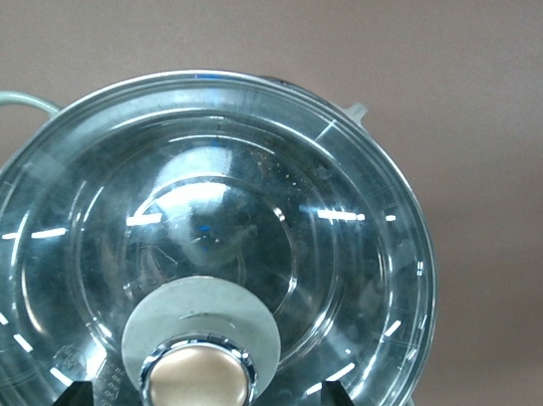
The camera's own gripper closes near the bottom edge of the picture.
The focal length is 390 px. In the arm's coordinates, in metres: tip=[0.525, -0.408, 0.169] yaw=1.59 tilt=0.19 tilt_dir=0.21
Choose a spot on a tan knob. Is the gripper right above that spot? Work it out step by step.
Tan knob: at (199, 383)
Where the gripper would land: (208, 389)
Offset right in the picture ≈ -0.003 m
Offset up in the picture ≈ 0.013 m
Picture right, in the arm's axes = (cos(yaw), sin(yaw)) = (cos(1.59), sin(1.59)) = (-0.019, 1.000)
Picture up, in the arm's axes = (-sin(yaw), cos(yaw)) = (-1.000, -0.019)
Move = offset right × picture right + offset up × picture up = -0.003 × (-0.019, 1.000) + 0.013 × (-1.000, -0.019) = (-0.013, -0.003) m
Goal = tip + move = (0.525, -0.408) + (-0.013, -0.003) = (0.512, -0.411) m
Distance to move = √((-0.013)² + (-0.003)²) = 0.013 m
Lined up (within 0.02 m)? 0.013 < 0.02, so yes
